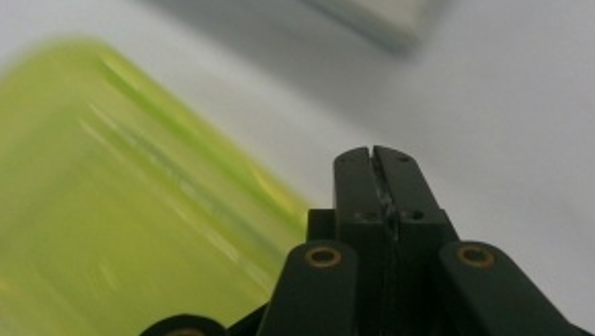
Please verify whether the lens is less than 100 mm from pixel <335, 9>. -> no
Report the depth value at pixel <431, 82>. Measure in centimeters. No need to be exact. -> 21 cm
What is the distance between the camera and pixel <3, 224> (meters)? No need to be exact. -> 0.19 m
